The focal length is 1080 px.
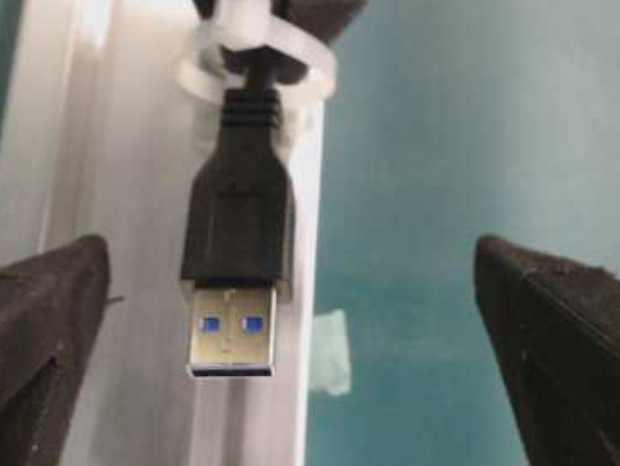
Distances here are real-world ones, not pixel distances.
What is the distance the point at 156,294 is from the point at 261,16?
2.52 inches

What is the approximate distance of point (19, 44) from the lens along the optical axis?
0.678ft

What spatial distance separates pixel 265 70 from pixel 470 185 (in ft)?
0.241

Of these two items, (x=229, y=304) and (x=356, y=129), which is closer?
(x=229, y=304)

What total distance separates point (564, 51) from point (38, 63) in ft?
0.360

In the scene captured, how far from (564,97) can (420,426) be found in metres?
0.077

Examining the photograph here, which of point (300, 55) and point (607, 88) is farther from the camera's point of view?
point (607, 88)

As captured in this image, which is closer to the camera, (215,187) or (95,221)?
(215,187)

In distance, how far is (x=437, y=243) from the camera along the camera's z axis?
21.6 centimetres

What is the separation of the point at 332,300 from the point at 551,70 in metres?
0.070

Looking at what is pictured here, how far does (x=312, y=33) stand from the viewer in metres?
0.153

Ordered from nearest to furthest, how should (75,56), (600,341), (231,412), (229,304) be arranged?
1. (600,341)
2. (229,304)
3. (231,412)
4. (75,56)

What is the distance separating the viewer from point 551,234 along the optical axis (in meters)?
0.218

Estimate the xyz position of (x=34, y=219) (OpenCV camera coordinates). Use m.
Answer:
(-0.050, -0.002, 0.196)

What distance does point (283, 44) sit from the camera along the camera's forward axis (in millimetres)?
151

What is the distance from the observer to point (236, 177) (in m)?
0.150

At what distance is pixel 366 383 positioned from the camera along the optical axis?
0.206 m

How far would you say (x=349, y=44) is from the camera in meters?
0.227

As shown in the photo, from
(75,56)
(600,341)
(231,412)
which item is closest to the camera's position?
(600,341)

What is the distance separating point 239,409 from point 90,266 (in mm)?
51

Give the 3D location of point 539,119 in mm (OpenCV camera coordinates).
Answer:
(48, -24, 226)

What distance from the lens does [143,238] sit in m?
0.196

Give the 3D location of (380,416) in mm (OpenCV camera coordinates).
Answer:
(13, 35, 204)
